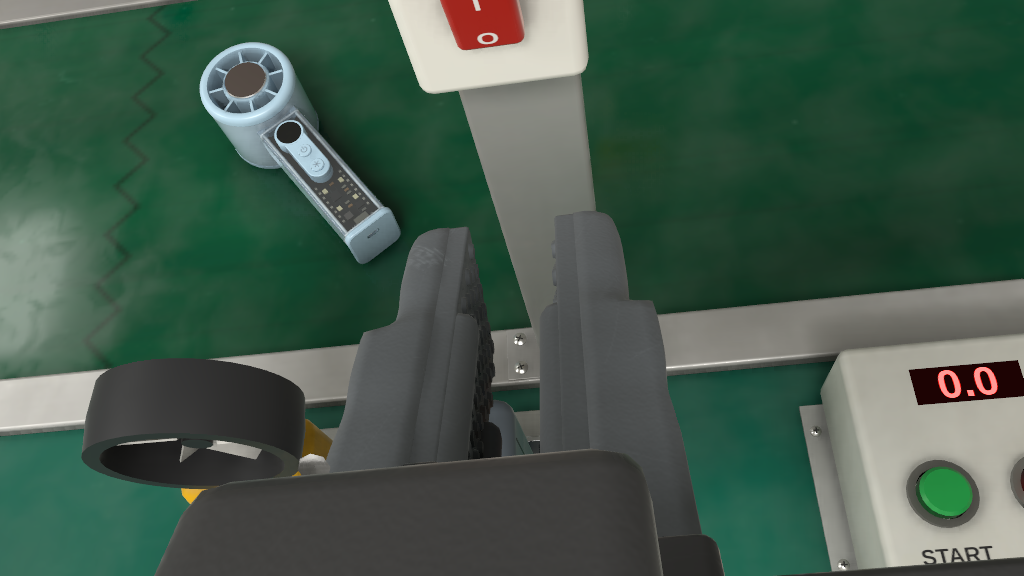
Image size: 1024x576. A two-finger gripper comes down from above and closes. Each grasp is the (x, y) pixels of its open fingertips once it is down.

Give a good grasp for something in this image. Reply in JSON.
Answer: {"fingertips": [[273, 184], [336, 130]]}

